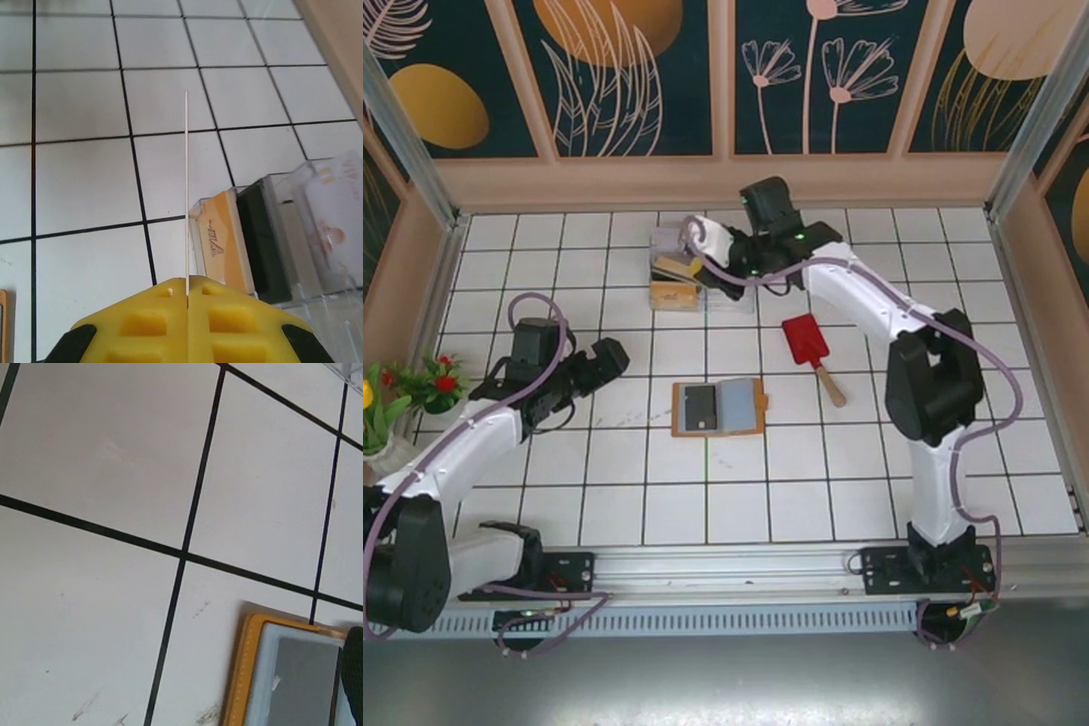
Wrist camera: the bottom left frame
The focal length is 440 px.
Q1. Distance from the jaw tips to the grey card @ (305, 676) along the approach axis?
A1. Close to 3.6 inches.

Q2. how much further forward from the jaw tips to the holder @ (244, 694)
A2. Around 3.0 inches to go.

Q3. In the wrist camera, up or down from the end effector centerline, how far is the holder @ (244, 694)?
A3. 4.4 inches down relative to the gripper axis.

Q4. Going by the picture from the wrist, should the gripper shift up or shift down to point at the grey card @ (305, 676)?
A4. Down in the wrist-cam view.

Q5. From the jaws, how far left or right is the grey card @ (305, 676)?
A5. Roughly 3.6 inches to the right for the grey card @ (305, 676).

Q6. Work out how far left or right the holder @ (244, 694) is from the claw.
A6. 2.2 inches to the right, more or less.

